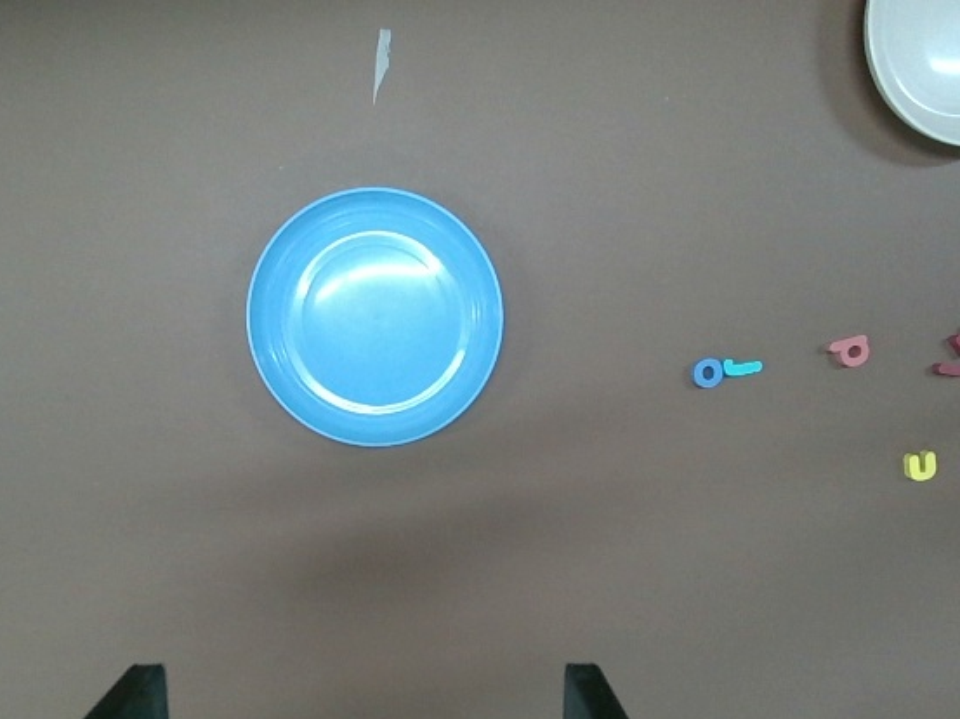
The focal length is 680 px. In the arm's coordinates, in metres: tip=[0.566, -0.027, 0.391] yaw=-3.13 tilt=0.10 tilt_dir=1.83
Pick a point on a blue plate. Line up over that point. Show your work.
Blue plate: pixel (375, 313)
Where the gripper would land: (385, 414)
Error right in the image ≈ -0.006 m
Error up in the image ≈ 0.080 m
Image right, in the arm's axes = (cos(yaw), sin(yaw)) = (cos(-3.13), sin(-3.13)) = (-1.000, -0.012)
Image up, in the arm's axes = (-sin(yaw), cos(yaw)) = (0.012, -1.000)
Move = error right × image right + error up × image up = -0.006 × (-1.000, -0.012) + 0.080 × (0.012, -1.000) = (0.007, -0.080) m
New position = tip + move = (0.566, -0.027) + (0.007, -0.080) = (0.573, -0.107) m
Length of the move = √(0.007² + (-0.080)²) = 0.080 m
Lined up before the move (within 0.02 m)? 0.080 ≥ 0.02, so no
